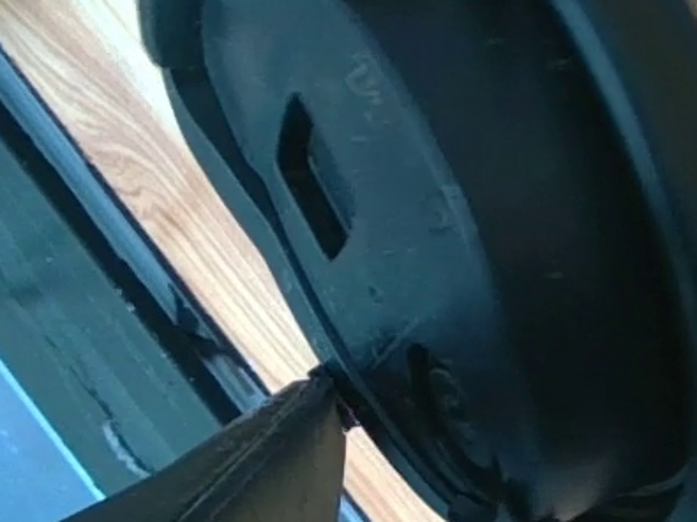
the spot at (330, 447) camera range (cm) = 14.3
the spot at (639, 367) z distance from camera (cm) = 9.3
the spot at (50, 318) z distance from camera (cm) = 46.5
less depth (the spot at (99, 418) vs the spot at (456, 157)) = spot at (456, 157)
the spot at (403, 62) depth from viewpoint (cm) = 8.9
